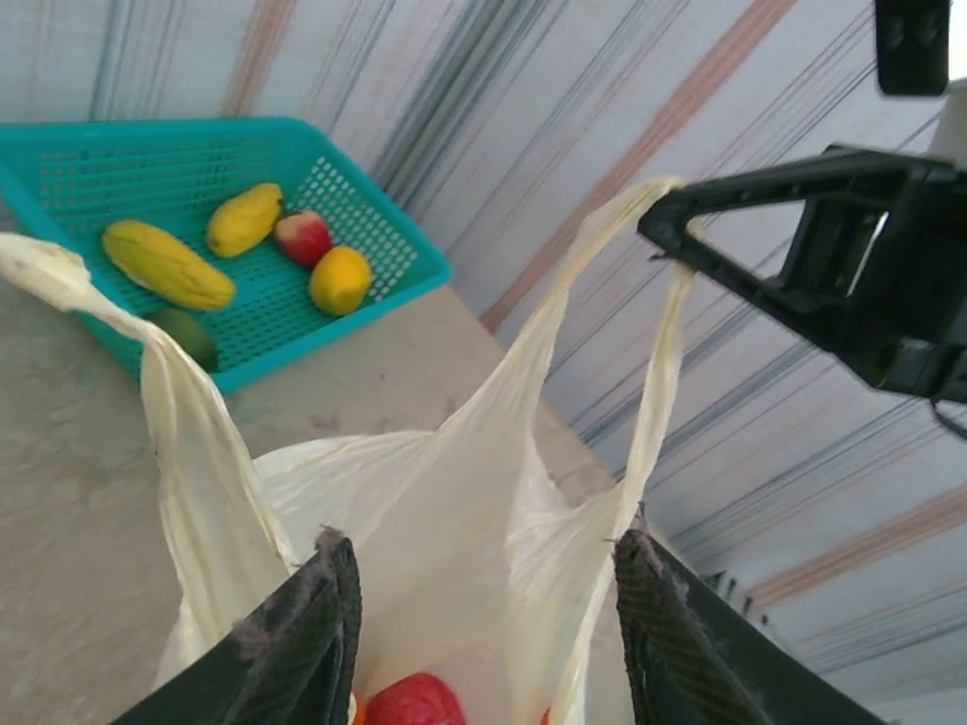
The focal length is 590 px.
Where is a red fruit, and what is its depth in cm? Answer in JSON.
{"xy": [304, 237], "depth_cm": 64.9}
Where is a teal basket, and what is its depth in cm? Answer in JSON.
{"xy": [71, 177], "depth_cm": 48.3}
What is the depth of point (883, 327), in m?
0.18
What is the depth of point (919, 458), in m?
0.64
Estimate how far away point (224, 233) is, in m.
0.59
